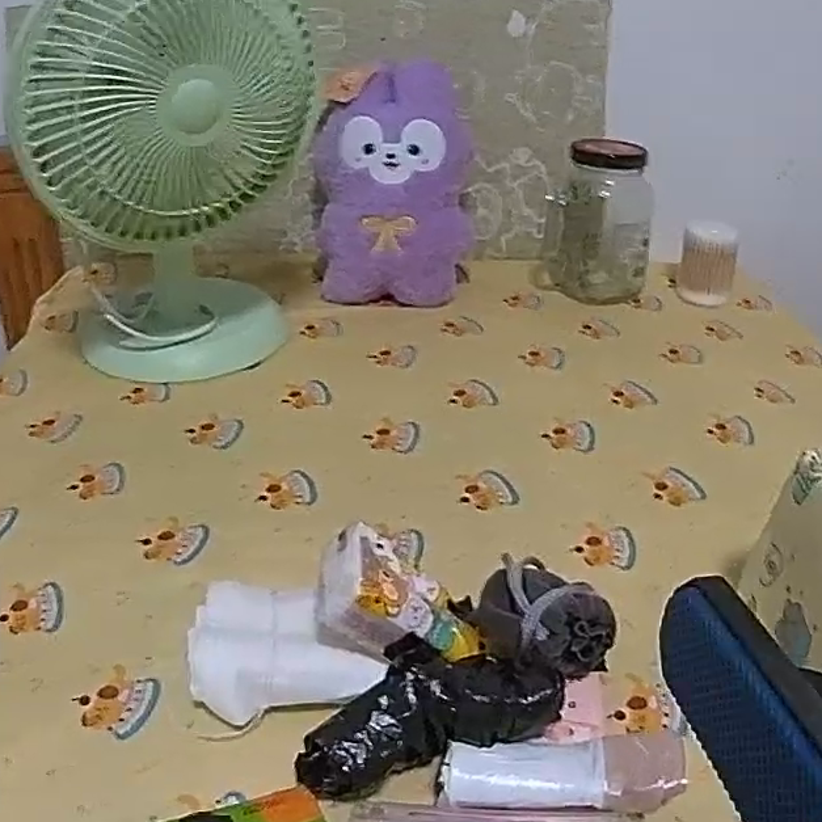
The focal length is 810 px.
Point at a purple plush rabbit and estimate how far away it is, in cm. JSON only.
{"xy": [396, 147], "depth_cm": 69.0}
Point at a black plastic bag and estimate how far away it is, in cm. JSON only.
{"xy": [433, 704], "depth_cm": 27.6}
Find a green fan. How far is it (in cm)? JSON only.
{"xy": [164, 100], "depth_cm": 47.3}
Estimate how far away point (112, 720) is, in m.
0.315
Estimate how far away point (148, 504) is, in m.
0.461
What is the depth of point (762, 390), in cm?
55.2
